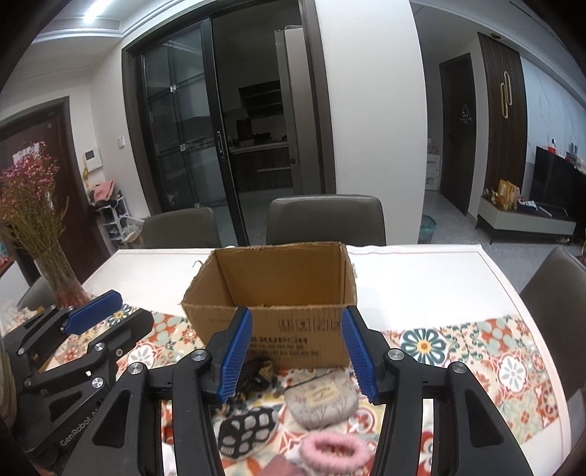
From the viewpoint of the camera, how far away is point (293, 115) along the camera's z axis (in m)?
1.36

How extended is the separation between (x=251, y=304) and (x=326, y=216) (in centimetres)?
37.0

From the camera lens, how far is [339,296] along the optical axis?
42.3 cm

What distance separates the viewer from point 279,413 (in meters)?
0.27

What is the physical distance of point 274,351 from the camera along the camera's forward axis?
0.993 feet

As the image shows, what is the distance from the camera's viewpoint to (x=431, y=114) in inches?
101.39

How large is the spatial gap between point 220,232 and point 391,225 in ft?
4.43

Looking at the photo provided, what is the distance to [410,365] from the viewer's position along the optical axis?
0.07m

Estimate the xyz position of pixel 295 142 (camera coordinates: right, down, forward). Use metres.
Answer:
(-0.006, -0.777, 1.474)

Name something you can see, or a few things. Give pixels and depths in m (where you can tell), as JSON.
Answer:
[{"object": "black-and-white patterned pouch", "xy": [248, 428], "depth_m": 0.210}, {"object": "open cardboard box", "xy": [278, 289], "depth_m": 0.424}, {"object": "grey fabric pouch", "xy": [322, 399], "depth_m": 0.269}, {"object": "pink fluffy scrunchie", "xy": [333, 449]}]

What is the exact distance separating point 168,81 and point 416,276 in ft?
6.40

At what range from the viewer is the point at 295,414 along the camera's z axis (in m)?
0.26

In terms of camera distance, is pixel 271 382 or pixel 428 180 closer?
pixel 271 382

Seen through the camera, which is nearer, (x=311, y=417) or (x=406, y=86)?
(x=311, y=417)

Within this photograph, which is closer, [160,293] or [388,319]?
[388,319]

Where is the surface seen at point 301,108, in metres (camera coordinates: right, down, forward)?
(0.035, -0.958, 1.287)

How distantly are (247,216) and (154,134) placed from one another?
156.3 centimetres

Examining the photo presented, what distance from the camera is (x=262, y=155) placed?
3176 mm
